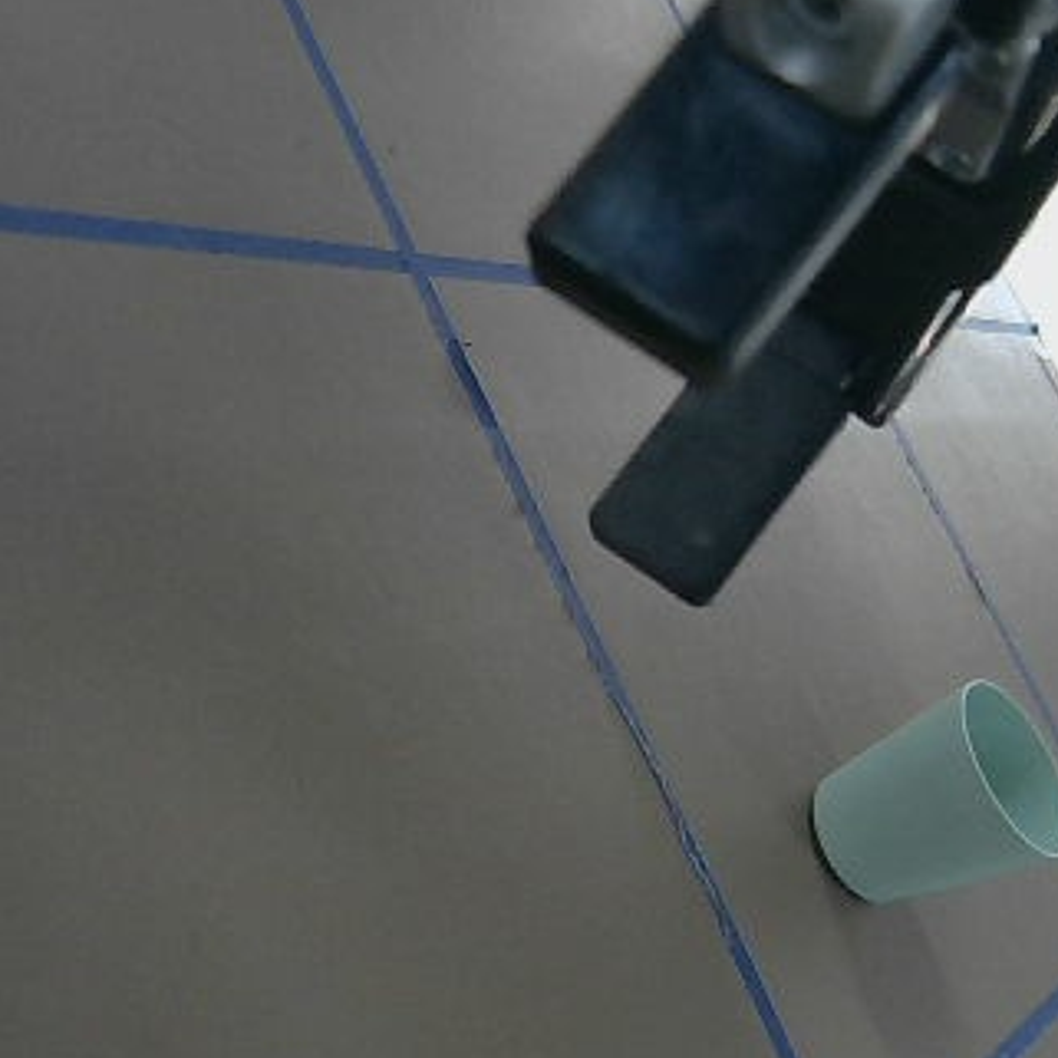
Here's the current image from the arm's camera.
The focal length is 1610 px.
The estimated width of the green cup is 6.3 cm.
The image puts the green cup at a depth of 58.5 cm.
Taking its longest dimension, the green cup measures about 9.6 cm.
